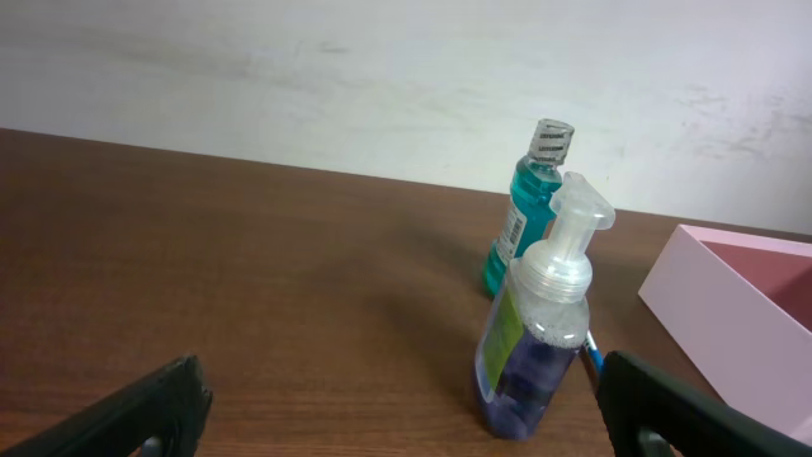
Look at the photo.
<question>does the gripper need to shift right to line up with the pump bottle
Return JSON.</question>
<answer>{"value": true}</answer>
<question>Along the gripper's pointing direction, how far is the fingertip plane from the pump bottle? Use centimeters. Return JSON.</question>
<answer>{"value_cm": 12.0}</answer>
